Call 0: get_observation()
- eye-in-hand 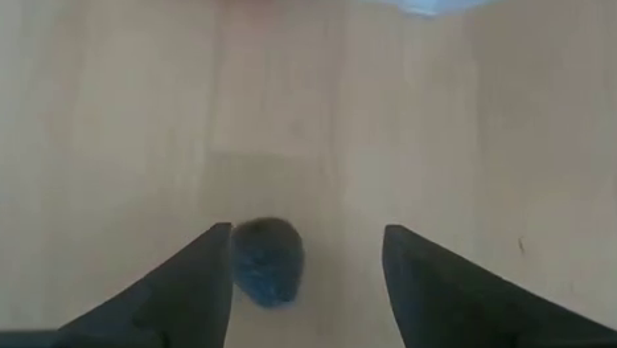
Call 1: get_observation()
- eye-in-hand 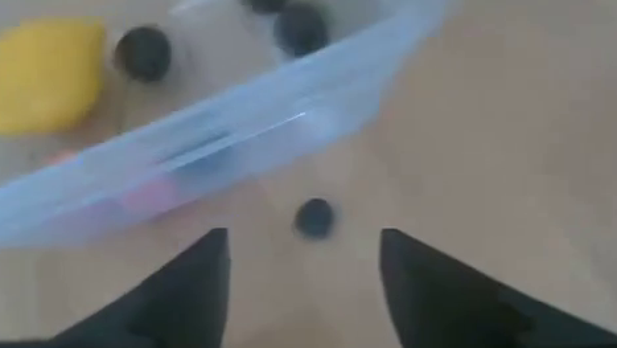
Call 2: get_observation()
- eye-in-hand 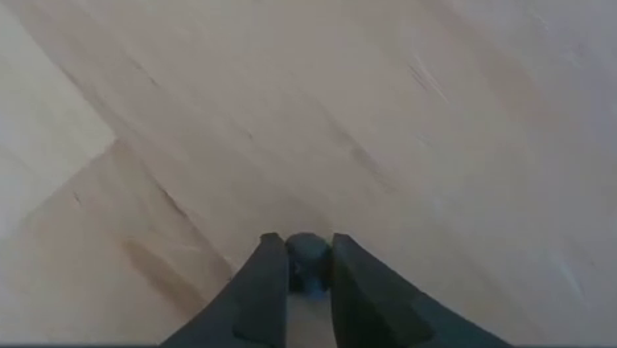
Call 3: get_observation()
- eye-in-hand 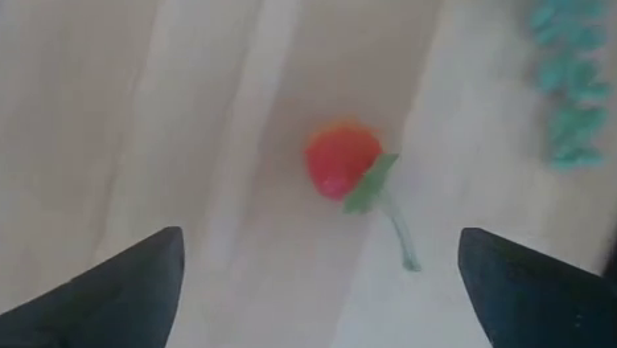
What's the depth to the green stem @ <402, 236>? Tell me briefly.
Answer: About 16.6 cm.
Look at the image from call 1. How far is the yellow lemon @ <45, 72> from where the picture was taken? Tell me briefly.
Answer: 17.9 cm or so.
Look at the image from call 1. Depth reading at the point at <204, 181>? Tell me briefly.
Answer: 17.2 cm.
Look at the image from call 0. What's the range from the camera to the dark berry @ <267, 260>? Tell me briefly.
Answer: Close to 13.3 cm.
